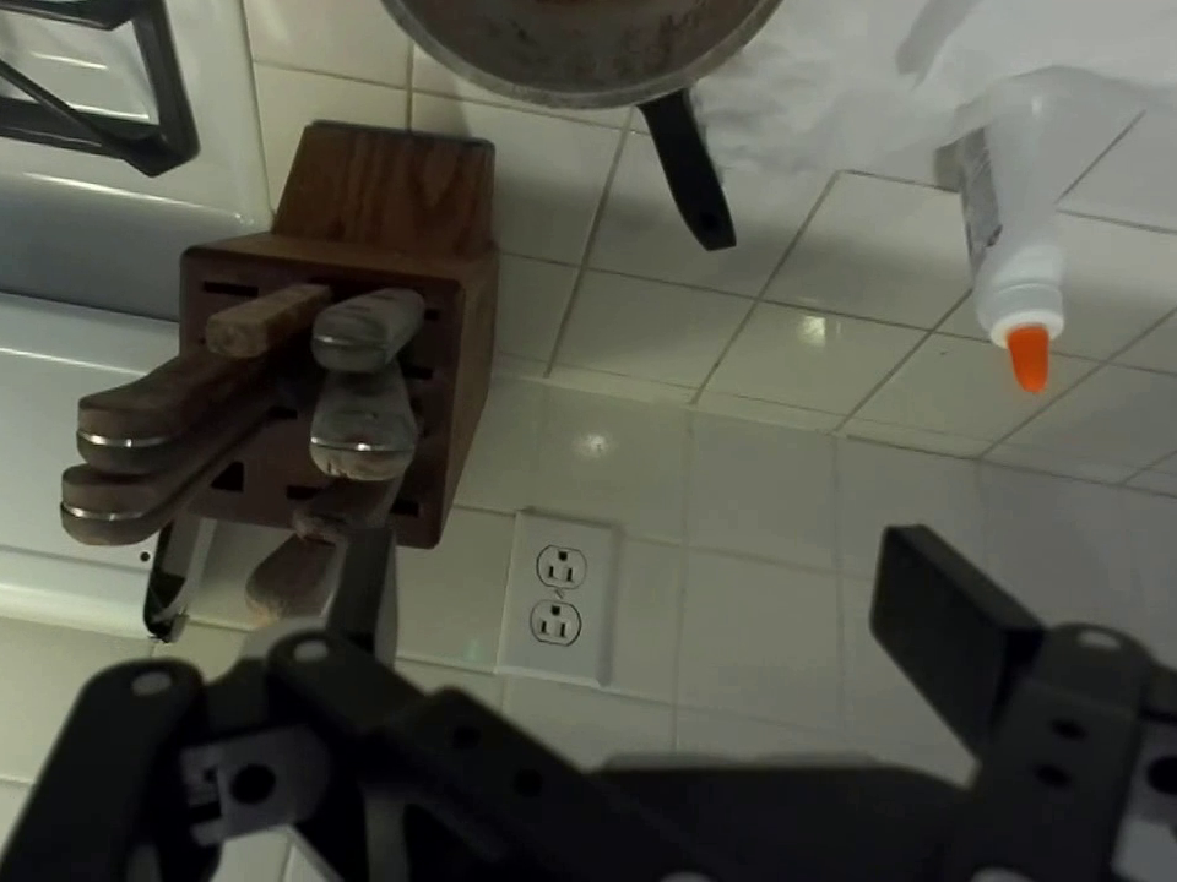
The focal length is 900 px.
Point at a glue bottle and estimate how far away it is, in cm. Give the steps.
Location: (1010, 191)
Edge pixels: (969, 246), (1056, 239)
Apparent span = sqrt((1056 - 969)**2 + (246 - 239)**2) = 87 px
True span ~ 3.5 cm
Distance = focal length * true span / apparent span = 900 * 3.5 / 87 = 36.2 cm
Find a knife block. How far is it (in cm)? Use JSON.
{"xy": [384, 206], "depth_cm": 44.9}
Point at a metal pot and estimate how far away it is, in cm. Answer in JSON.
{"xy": [558, 53], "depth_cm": 38.5}
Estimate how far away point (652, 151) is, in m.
0.466
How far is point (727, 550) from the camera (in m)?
0.629
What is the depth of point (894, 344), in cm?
57.6
